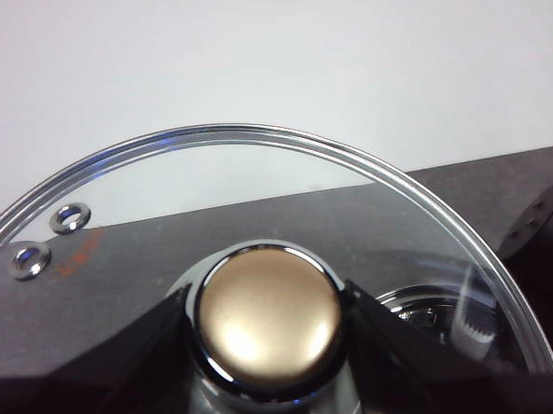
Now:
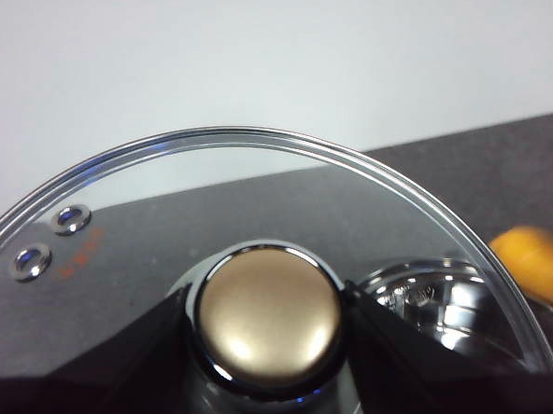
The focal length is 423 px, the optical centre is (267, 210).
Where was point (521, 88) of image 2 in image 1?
[520, 122]
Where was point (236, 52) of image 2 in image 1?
[247, 82]
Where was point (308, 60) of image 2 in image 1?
[315, 90]
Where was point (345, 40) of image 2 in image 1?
[350, 73]
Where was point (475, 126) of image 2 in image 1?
[476, 157]
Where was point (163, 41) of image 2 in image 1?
[178, 70]
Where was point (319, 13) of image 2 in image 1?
[326, 47]
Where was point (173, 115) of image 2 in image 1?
hidden
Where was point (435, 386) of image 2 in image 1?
on the gripper
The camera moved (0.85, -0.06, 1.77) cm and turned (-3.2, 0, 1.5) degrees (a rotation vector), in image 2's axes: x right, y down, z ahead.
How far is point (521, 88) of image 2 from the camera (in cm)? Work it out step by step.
Same point in image 1: (520, 122)
Lens distortion: small
With the camera's turn undone = (520, 122) rotated by (3.2, 0, -1.5) degrees = (521, 90)
Parallax in y = 90 - 88 = 2 px, too small to triangulate
Depth by eye ≈ 83.8 cm
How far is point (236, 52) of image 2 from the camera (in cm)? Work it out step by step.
Same point in image 1: (247, 82)
Lens distortion: small
With the camera's turn undone = (247, 82) rotated by (3.2, 0, -1.5) degrees = (243, 56)
Parallax in x = 243 - 236 = 7 px, too small to triangulate
Depth by eye ≈ 71.9 cm
